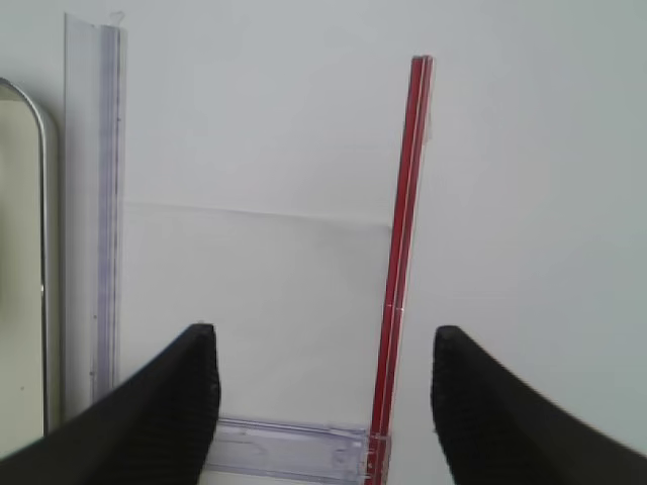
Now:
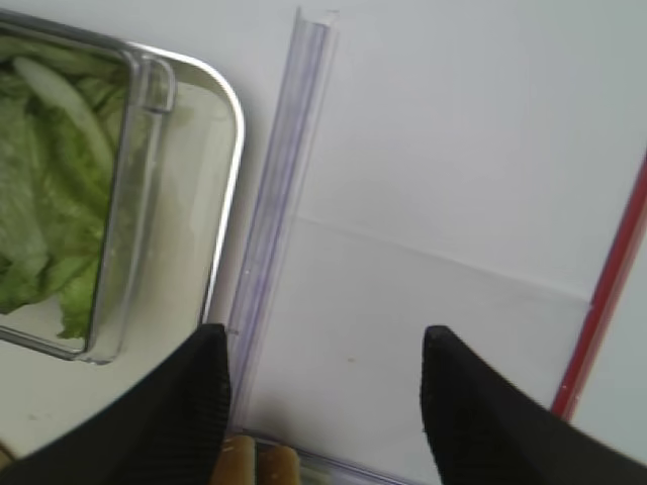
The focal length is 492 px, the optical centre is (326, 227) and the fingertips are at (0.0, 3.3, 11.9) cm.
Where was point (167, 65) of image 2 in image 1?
out of view
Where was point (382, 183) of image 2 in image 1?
[194, 156]
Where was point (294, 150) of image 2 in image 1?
[111, 139]
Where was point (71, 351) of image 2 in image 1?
out of view
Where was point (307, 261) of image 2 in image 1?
[143, 239]
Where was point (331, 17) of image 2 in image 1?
[116, 18]
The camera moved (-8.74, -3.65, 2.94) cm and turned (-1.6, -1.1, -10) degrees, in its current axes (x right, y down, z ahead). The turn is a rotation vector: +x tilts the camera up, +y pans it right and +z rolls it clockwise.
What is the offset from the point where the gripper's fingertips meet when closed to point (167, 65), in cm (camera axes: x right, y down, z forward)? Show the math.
Match in image 1: out of view, so can't triangulate
Depth by eye ≈ 22.3 cm
Right of the camera = (x − centre x) × depth / focal length = (167 − 326) × 22.3 / 492 = -7.2 cm
Down from the camera = (y − centre y) × depth / focal length = (65 − 227) × 22.3 / 492 = -7.3 cm
Offset = (right, down, depth) − fingertips = (-7.2, -7.3, 22.3) − (0.0, 3.3, 11.9) = (-7.2, -10.6, 10.4) cm
Between the fingers? no
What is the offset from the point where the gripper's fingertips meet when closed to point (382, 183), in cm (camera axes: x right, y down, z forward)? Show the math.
Match in image 1: (194, 156)
Lens distortion: small
With the camera's turn undone = (194, 156) rotated by (1.6, 1.1, 10) degrees = (219, 121)
Parallax in x = 219 − 382 = -163 px
Pixels from centre = 219 − 326 = -107 px
Depth = (focal length × move right − pixels from centre × move ahead) / parallax = (492 × (-8.74) − (-107) × 2.94) / (-163) = (-4300.08 − (-314.58)) / (-163) = -3985.5 / (-163) = 24.5 cm
Right of the camera = (x − centre x) × depth / focal length = (382 − 326) × 24.5 / 492 = 2.8 cm
Down from the camera = (y − centre y) × depth / focal length = (183 − 227) × 24.5 / 492 = -2.2 cm
Offset = (right, down, depth) − fingertips = (2.8, -2.2, 24.5) − (0.0, 3.3, 11.9) = (2.8, -5.5, 12.6) cm
Between the fingers? no
